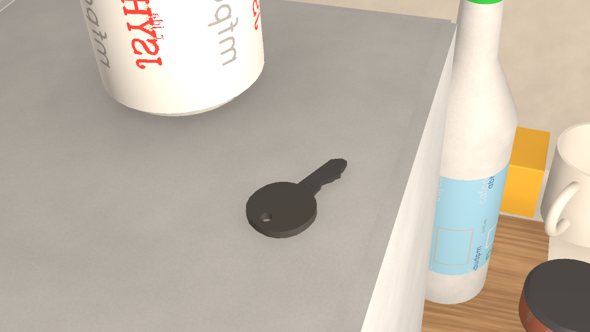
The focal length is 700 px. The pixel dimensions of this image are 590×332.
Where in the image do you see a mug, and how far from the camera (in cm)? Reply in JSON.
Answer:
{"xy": [569, 188], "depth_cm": 61.8}

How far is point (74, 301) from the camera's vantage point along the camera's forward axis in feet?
0.70

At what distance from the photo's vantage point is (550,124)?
112.0 cm

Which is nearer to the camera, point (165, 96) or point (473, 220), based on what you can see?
point (165, 96)

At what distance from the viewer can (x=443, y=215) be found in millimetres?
552

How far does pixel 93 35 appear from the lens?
267 mm

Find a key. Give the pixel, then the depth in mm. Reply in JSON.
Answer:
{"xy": [290, 202], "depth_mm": 237}

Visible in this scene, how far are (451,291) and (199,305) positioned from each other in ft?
1.44

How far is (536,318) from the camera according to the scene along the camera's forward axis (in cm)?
56.9

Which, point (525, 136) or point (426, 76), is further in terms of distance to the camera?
point (525, 136)

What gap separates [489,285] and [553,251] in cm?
8.0

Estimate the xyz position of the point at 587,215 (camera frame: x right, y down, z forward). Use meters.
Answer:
(0.268, 0.046, 0.639)

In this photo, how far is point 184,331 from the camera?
20.4cm

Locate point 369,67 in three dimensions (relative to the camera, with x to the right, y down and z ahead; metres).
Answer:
(0.032, -0.043, 0.302)

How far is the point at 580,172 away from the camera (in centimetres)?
61.8

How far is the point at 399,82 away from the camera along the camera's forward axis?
0.29 meters

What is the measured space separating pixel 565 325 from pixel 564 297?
28 millimetres

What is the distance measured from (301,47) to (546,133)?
0.46 metres

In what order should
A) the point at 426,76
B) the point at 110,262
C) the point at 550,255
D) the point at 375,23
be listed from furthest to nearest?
the point at 550,255 > the point at 375,23 > the point at 426,76 > the point at 110,262
